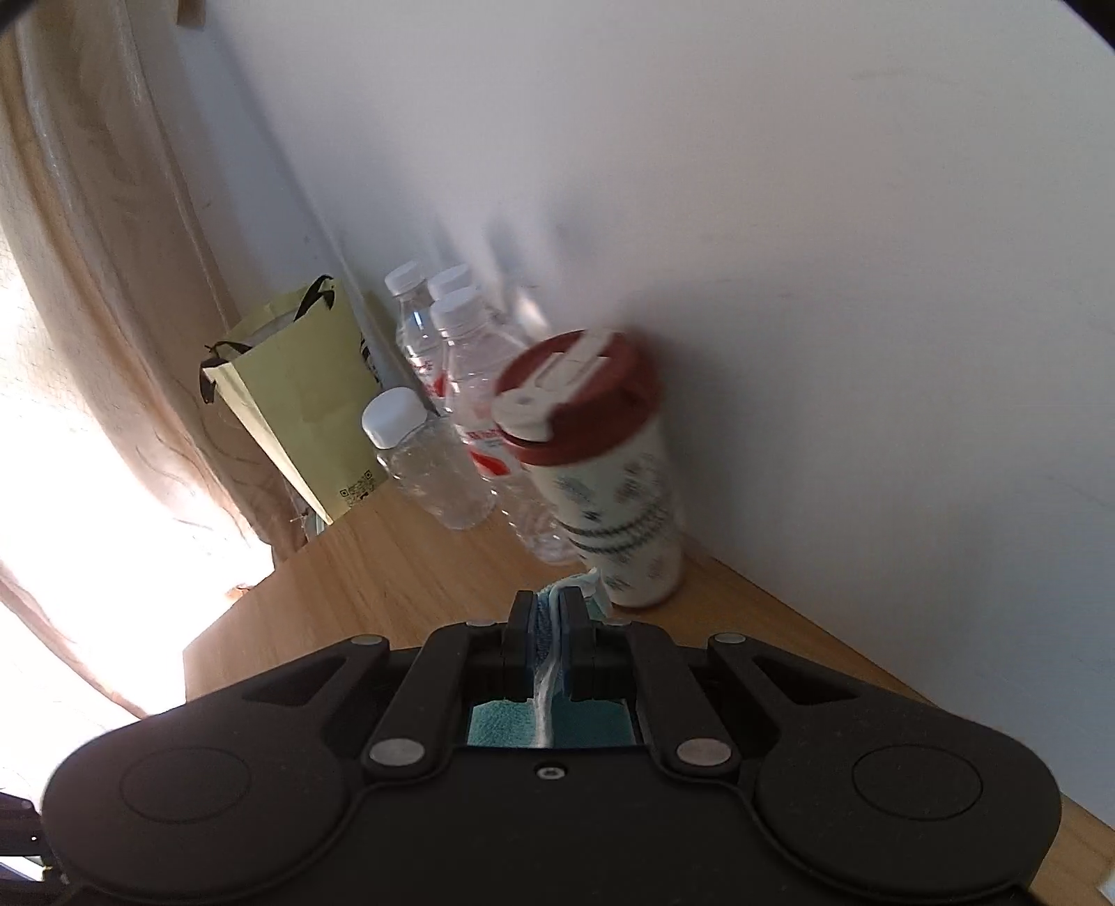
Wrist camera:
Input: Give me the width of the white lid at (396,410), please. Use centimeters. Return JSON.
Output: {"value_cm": 6.3}
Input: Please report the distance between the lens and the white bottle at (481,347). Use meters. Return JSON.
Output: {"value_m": 0.319}
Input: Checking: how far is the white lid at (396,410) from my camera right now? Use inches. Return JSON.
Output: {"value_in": 19.1}
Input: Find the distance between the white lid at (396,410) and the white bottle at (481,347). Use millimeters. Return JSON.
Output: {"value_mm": 200}
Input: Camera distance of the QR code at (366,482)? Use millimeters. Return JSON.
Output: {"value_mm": 606}
